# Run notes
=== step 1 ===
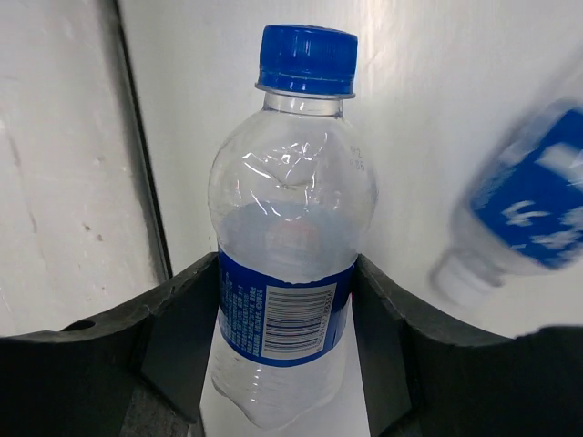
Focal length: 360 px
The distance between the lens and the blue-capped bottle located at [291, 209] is 0.112 metres.
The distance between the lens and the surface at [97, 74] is 0.240 metres.
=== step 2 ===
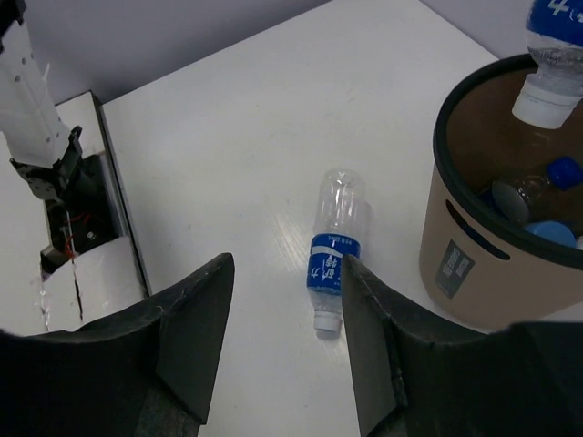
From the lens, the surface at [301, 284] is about 0.488 metres away.
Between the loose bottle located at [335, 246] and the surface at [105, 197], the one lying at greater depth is the surface at [105, 197].
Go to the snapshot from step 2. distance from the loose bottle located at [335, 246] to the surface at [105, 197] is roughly 0.413 metres
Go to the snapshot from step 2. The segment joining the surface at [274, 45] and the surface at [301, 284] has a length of 0.531 metres.
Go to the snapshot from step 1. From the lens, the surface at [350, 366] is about 0.279 metres away.
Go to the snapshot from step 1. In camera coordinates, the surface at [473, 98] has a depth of 0.222 metres.
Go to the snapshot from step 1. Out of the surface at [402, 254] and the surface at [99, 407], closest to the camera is the surface at [99, 407].
